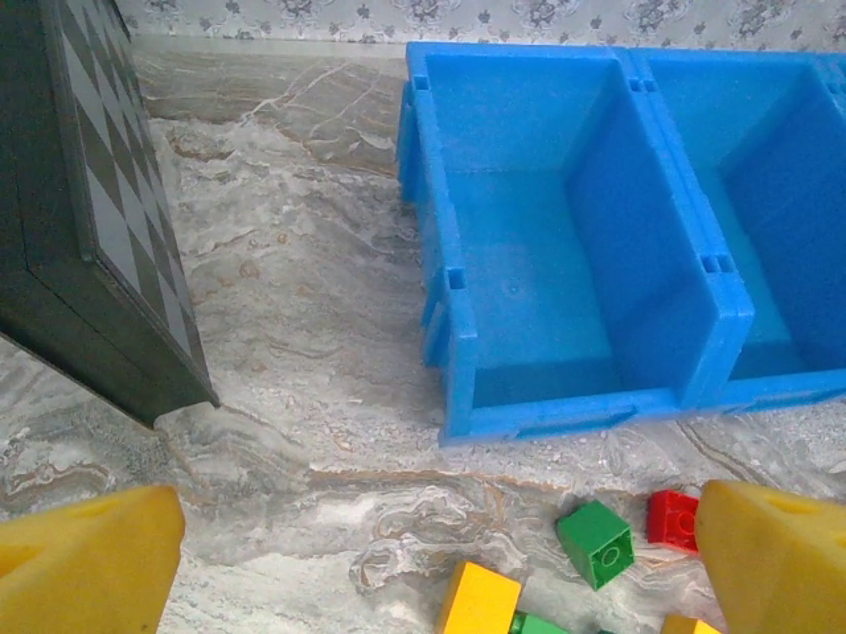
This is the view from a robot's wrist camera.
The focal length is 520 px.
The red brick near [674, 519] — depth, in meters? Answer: Roughly 0.312 m.
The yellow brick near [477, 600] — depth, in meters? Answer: Roughly 0.270 m.
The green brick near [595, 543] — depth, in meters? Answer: Roughly 0.292 m.
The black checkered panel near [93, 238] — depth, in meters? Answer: Roughly 0.174 m.
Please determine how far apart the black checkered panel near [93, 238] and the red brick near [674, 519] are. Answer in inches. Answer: Roughly 13.1 in.
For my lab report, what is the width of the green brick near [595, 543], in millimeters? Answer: Roughly 42 mm.
